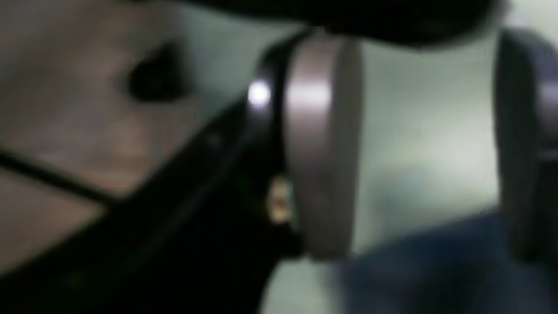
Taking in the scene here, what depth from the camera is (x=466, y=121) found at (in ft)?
0.830

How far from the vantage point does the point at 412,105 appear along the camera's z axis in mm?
267

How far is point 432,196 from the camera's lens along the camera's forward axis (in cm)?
24.8

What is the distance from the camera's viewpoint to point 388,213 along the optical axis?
0.835 feet
